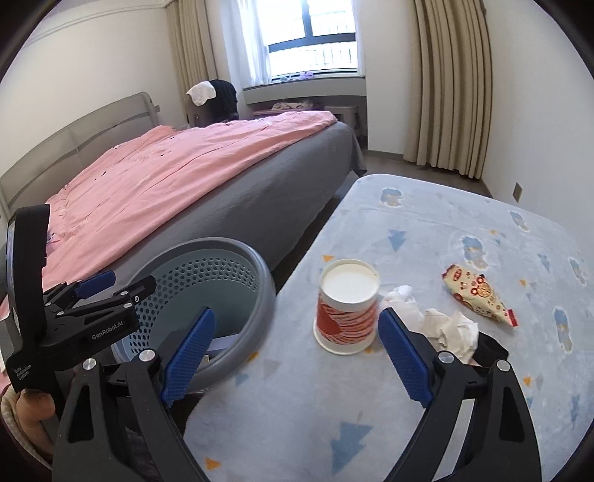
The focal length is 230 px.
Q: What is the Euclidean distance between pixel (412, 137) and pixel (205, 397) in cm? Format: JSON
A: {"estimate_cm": 196.5}
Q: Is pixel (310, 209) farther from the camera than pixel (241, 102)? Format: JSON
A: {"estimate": false}
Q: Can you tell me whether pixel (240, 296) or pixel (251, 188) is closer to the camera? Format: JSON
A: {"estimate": "pixel (240, 296)"}
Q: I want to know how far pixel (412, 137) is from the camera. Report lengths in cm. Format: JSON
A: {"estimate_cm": 150.4}
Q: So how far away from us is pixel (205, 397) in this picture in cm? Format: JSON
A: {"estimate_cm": 18.7}
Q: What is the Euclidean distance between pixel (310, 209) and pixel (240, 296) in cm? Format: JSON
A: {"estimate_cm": 46.5}
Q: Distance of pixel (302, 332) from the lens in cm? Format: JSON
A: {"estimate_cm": 24.4}
